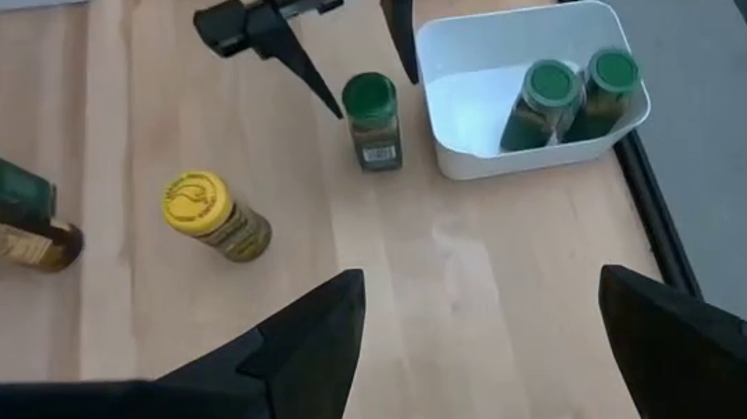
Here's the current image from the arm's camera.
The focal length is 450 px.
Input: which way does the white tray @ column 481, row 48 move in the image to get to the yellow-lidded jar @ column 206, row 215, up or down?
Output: down
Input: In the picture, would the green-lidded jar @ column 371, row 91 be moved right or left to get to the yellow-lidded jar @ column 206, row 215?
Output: left
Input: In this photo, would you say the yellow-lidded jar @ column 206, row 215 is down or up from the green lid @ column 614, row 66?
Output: down
